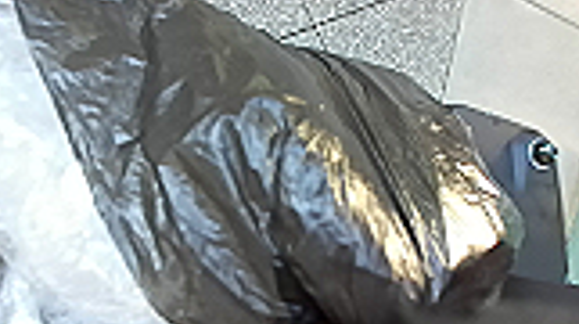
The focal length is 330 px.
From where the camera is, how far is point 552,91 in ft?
3.33

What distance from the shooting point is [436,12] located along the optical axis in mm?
974

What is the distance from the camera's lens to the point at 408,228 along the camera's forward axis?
0.12 m

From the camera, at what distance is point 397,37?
922 millimetres

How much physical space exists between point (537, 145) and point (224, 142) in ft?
2.23

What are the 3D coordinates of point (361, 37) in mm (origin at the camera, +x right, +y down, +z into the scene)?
(198, -341, 895)

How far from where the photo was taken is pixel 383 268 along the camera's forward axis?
0.12 metres

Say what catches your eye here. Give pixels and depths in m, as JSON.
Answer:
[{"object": "black trash bag", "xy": [260, 174], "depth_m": 0.125}]

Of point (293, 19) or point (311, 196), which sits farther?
point (293, 19)

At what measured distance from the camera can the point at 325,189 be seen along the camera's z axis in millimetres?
118

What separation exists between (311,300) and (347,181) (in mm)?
48

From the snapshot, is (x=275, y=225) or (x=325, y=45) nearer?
(x=275, y=225)

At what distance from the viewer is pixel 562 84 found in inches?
40.40

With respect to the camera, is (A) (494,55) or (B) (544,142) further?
(A) (494,55)

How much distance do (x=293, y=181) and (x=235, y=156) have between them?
0.080 ft

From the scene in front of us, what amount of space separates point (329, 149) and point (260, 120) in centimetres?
2.8

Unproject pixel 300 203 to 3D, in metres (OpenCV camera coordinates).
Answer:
(0.004, 0.015, 0.120)

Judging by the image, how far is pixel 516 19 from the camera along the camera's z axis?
1.03 m
